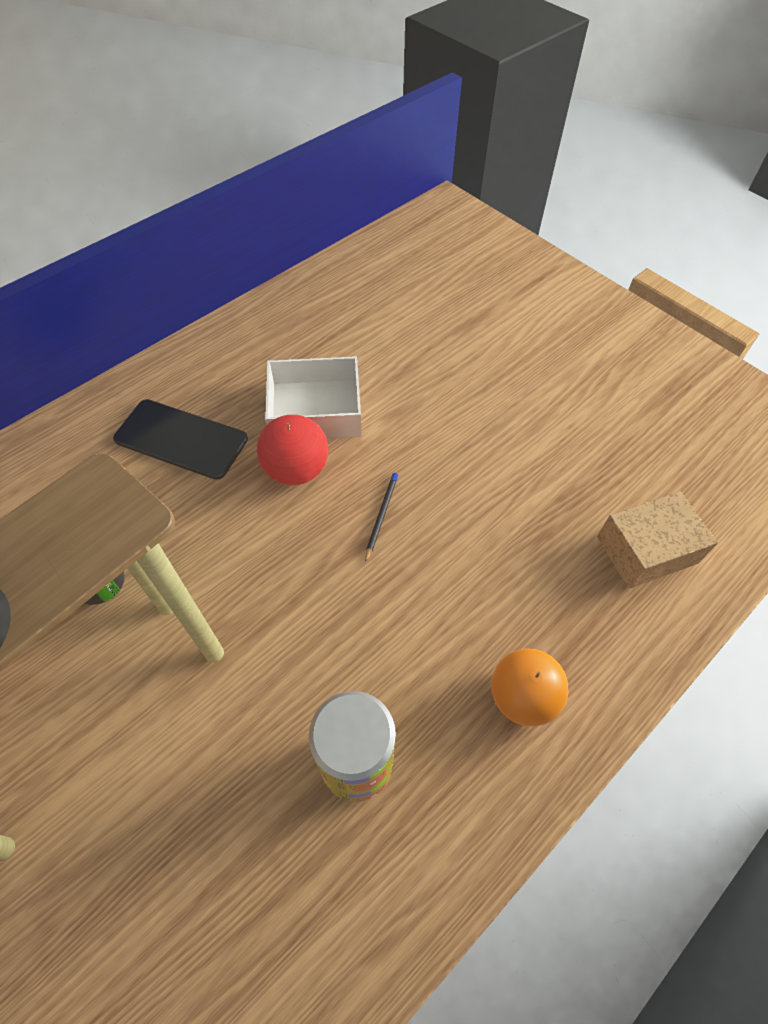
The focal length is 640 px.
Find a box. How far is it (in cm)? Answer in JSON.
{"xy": [655, 539], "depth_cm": 65.8}
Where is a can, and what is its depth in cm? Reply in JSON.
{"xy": [353, 745], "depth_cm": 48.0}
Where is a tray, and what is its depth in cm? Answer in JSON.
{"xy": [316, 393], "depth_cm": 81.8}
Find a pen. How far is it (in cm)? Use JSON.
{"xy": [381, 515], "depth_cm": 71.9}
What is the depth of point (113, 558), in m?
0.43
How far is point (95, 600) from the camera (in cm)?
65.6
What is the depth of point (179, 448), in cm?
76.5
